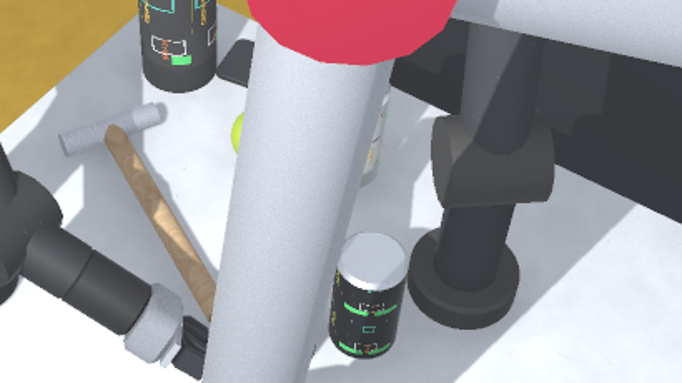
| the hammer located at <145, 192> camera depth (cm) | 124.0 |
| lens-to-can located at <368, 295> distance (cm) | 107.4 |
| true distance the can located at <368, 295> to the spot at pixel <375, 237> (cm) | 5.7 |
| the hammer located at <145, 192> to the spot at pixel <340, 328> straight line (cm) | 26.2 |
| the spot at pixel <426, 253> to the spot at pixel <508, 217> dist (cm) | 12.6 |
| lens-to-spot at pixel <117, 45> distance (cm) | 141.2 |
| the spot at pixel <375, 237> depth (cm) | 110.0 |
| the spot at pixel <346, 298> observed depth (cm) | 109.2 |
